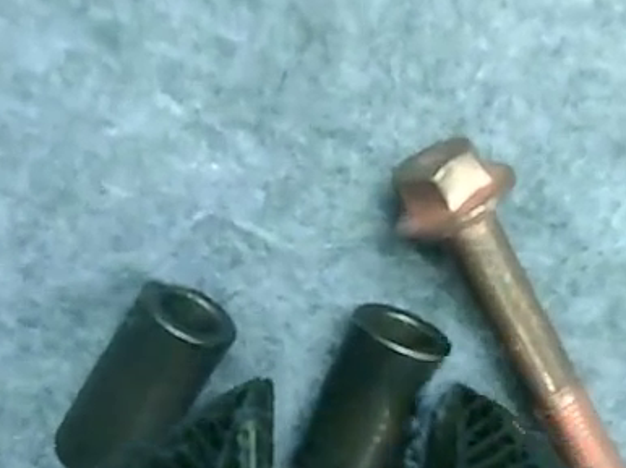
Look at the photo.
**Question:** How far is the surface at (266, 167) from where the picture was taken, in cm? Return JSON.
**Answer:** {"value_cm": 12.6}

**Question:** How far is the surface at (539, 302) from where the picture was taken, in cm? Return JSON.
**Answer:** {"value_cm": 12.8}

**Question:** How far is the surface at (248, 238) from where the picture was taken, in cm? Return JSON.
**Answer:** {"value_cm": 12.9}

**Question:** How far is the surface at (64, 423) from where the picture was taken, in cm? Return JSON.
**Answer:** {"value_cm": 13.0}

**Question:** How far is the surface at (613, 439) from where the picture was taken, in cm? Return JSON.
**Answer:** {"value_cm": 13.4}

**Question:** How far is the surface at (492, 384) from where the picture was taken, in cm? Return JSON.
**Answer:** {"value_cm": 13.3}

